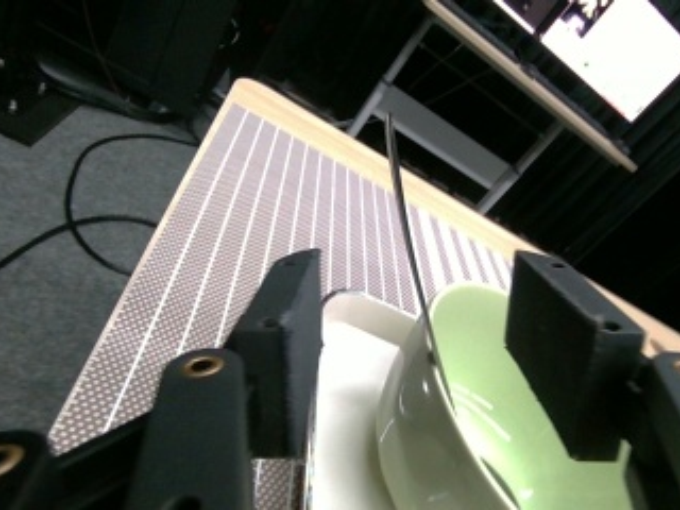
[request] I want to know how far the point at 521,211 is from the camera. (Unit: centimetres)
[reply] Looks like 253.4 centimetres.
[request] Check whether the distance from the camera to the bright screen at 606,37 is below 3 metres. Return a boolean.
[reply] true
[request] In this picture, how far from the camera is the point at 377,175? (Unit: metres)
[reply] Roughly 0.410 metres.
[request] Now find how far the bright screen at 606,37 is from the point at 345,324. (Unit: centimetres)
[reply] 204.1 centimetres
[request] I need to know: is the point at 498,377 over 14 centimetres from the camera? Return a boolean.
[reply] true
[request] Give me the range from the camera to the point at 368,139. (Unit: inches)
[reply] 94.0 inches, roughly.
